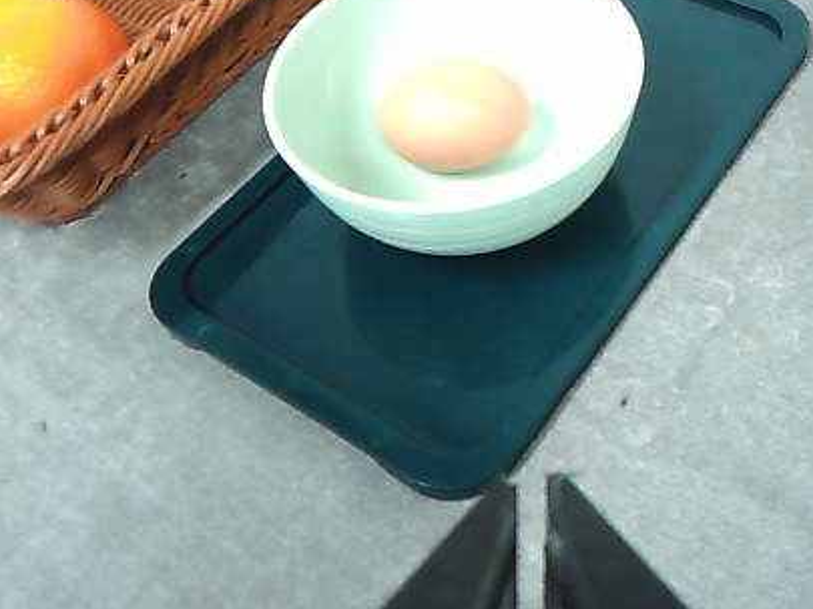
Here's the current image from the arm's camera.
**Question:** The egg, the bowl at (532,15): which is bigger in real life?
**Answer:** bowl

**Question:** The egg won't move. To reach it, does the bowl at (532,15) go up or down in the image?
**Answer:** down

**Question:** To be placed on the tray at (438,362), does the bowl at (532,15) have to go down or up in the frame?
**Answer:** down

